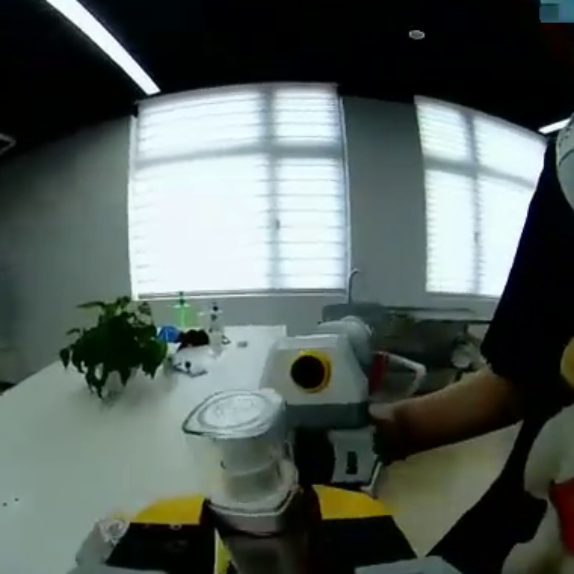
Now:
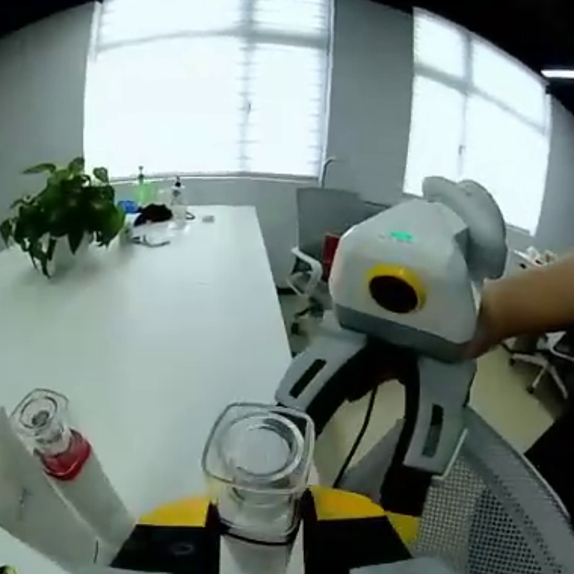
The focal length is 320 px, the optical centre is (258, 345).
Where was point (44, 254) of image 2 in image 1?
[98, 380]
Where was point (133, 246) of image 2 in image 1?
[176, 375]
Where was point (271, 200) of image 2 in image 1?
[300, 317]
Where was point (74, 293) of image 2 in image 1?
[125, 418]
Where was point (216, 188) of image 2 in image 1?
[250, 305]
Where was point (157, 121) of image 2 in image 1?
[195, 240]
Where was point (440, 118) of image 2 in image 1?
[453, 209]
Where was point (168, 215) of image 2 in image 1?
[206, 340]
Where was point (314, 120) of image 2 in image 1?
[337, 232]
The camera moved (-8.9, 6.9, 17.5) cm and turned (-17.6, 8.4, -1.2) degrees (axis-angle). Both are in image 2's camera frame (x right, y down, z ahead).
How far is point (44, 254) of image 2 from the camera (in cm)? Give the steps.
In image 1: (98, 380)
Lens distortion: too large to triangulate
Depth by eye ≈ 72.9 cm
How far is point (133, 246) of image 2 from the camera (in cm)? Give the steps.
In image 1: (176, 375)
Lens distortion: too large to triangulate
Depth by eye ≈ 100.5 cm
